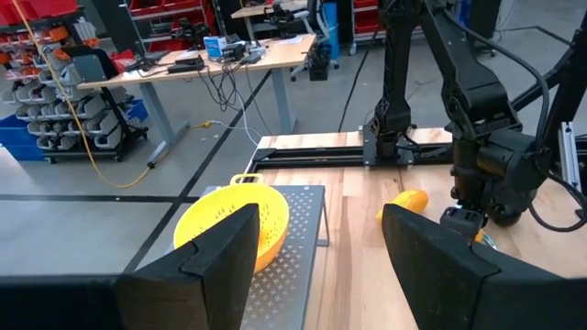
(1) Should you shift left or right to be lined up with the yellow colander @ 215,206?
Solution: left
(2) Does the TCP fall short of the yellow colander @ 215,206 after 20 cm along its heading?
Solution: yep
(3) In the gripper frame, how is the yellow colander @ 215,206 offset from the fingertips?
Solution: 13.2 cm left / 15.1 cm down / 30.0 cm forward
